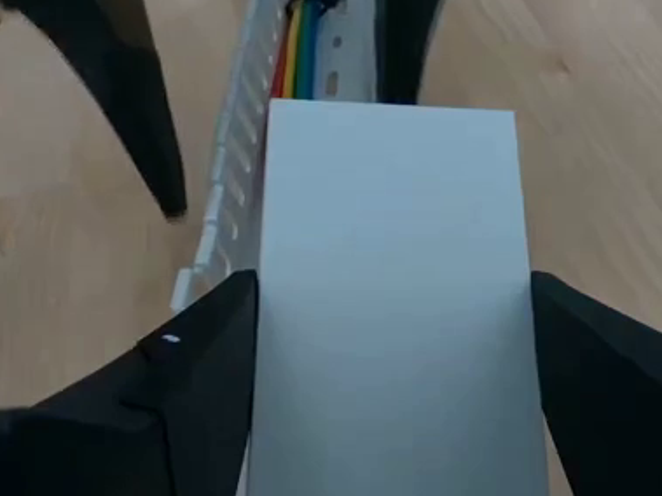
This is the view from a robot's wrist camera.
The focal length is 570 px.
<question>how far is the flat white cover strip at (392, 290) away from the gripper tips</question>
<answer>0.6 cm.</answer>
